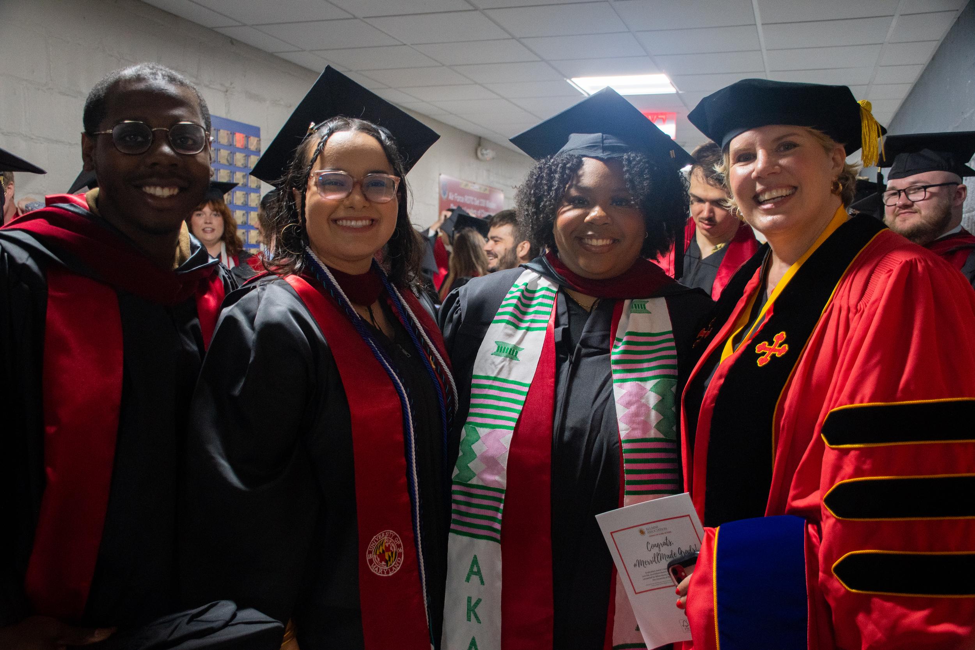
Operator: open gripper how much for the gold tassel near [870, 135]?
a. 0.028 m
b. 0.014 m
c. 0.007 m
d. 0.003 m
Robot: a. 0.028 m
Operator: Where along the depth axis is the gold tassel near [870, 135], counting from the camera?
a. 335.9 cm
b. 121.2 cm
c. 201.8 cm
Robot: b. 121.2 cm
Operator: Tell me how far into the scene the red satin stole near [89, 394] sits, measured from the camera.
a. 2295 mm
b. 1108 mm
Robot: b. 1108 mm
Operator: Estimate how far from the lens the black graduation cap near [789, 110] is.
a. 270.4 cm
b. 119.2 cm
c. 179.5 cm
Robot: b. 119.2 cm
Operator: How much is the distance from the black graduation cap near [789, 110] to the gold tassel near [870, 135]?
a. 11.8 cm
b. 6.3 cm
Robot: a. 11.8 cm
